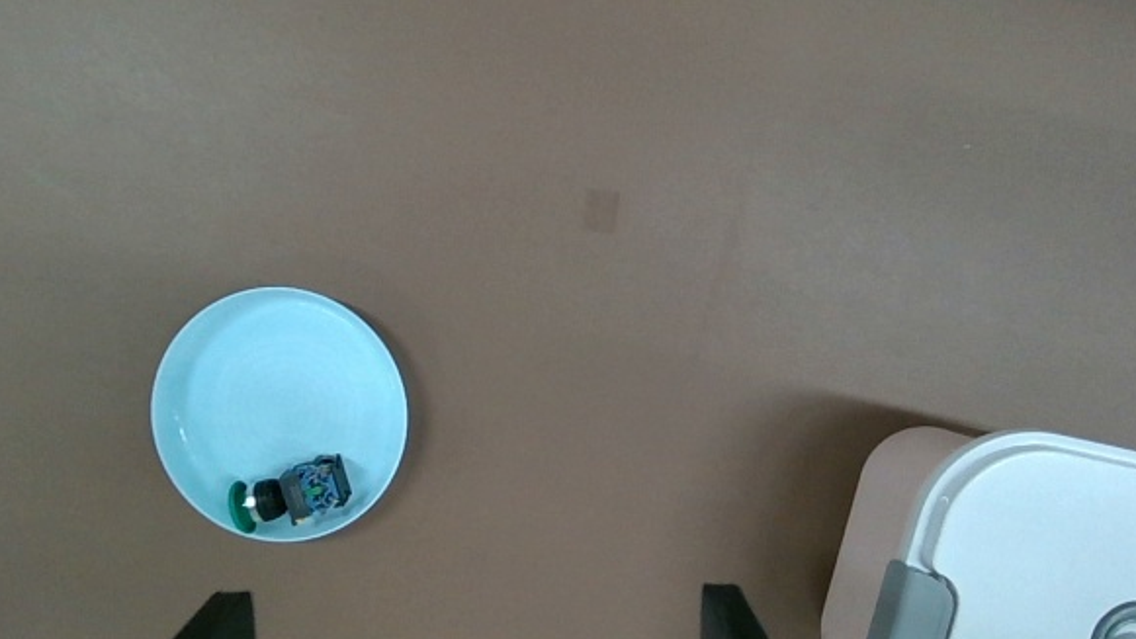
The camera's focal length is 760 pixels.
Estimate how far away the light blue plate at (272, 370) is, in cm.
55.5
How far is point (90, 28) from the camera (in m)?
0.541
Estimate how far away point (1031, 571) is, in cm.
39.3
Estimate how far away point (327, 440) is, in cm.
55.6
